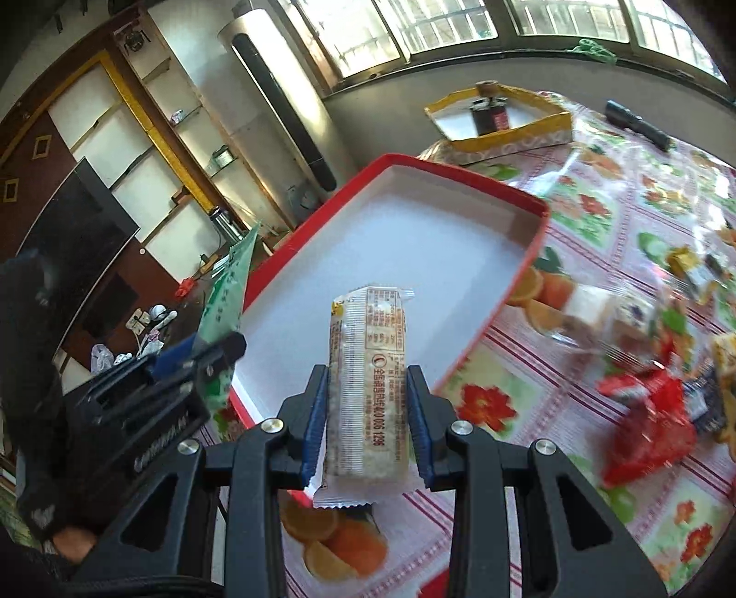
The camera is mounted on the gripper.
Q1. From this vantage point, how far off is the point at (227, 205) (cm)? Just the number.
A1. 170.4

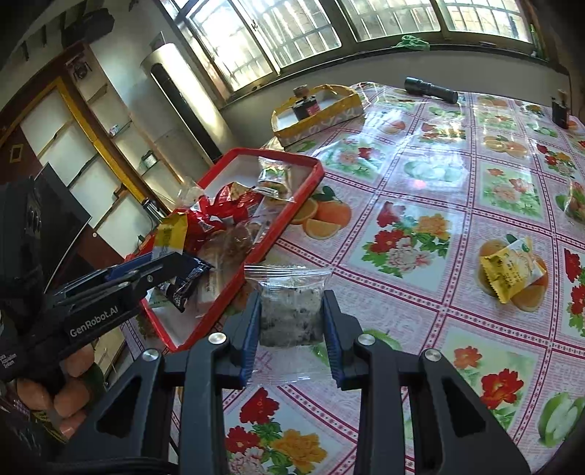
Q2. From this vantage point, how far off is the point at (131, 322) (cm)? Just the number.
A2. 28.6

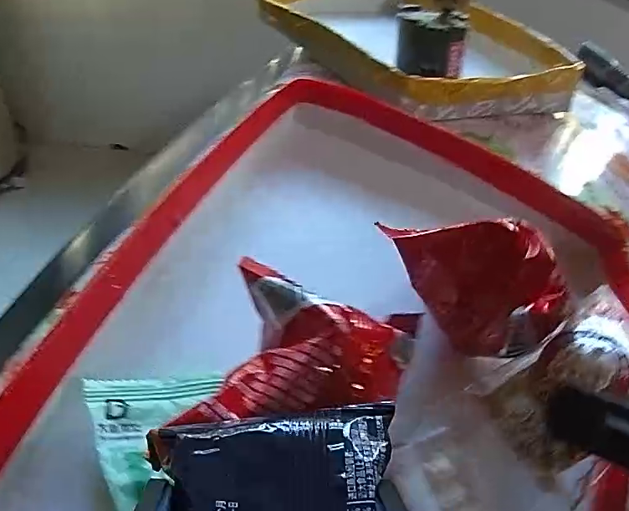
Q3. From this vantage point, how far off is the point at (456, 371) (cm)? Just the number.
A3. 18.1

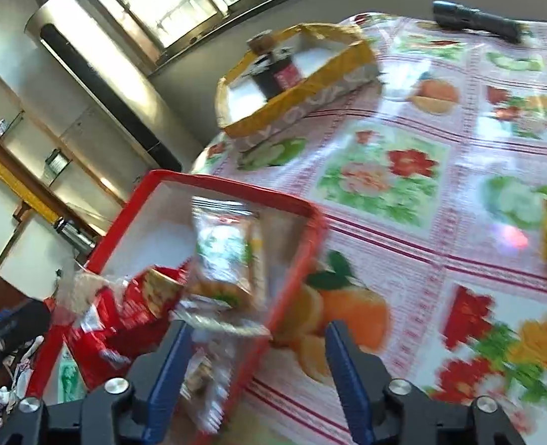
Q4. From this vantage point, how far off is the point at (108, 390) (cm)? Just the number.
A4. 6.5

